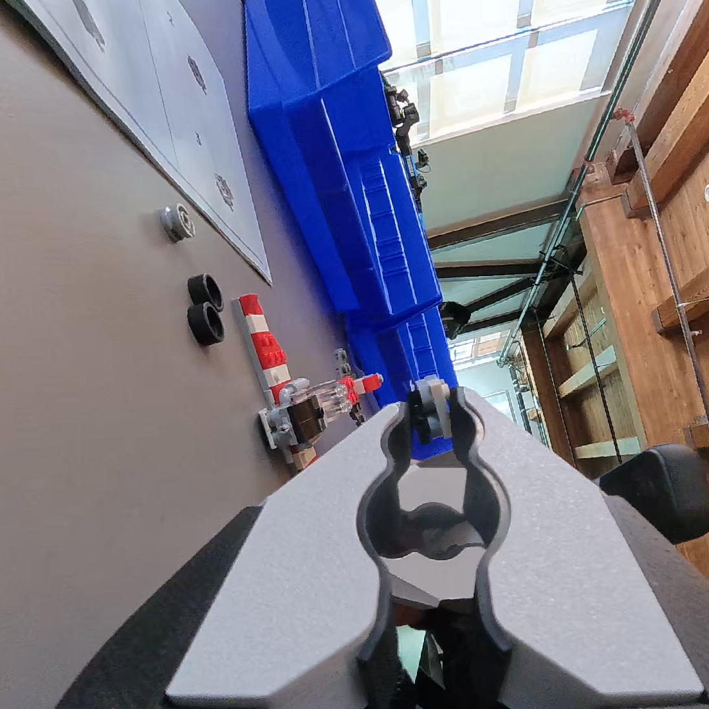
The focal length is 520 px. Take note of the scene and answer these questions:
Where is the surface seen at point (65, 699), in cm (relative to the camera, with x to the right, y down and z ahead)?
(-3.5, 4.3, 6.3)

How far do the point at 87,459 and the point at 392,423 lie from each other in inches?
2.60

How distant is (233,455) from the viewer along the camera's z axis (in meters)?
0.192

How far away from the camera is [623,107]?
4637 millimetres

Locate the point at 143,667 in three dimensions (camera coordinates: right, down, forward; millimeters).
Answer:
(-27, 41, 65)

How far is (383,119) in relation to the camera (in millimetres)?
684

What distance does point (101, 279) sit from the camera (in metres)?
0.152

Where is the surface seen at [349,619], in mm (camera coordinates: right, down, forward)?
(0, 38, 68)

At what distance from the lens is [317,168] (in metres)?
0.410

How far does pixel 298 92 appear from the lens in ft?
1.279

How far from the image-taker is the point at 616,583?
0.067 metres

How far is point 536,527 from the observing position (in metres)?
0.080

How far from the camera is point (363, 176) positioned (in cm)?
66.9
